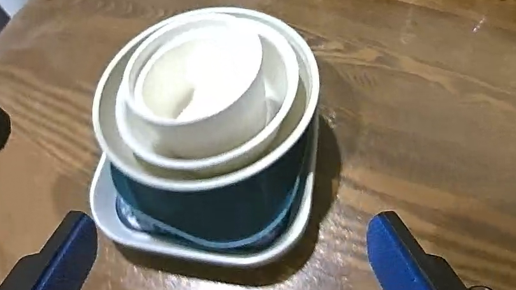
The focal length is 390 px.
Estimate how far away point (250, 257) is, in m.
0.209
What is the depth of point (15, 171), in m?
0.303
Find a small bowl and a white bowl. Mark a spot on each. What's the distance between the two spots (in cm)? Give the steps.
Small bowl: at (197, 99), depth ≈ 22.3 cm
White bowl: at (120, 154), depth ≈ 21.5 cm
Offset across the image ≈ 5.4 cm
Depth offset = 22.3 - 21.5 = 0.8 cm
Total distance = √(offset across the image² + depth offset²) = √(5.4² + 0.8²) = 5.5 cm
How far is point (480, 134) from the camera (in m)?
0.251
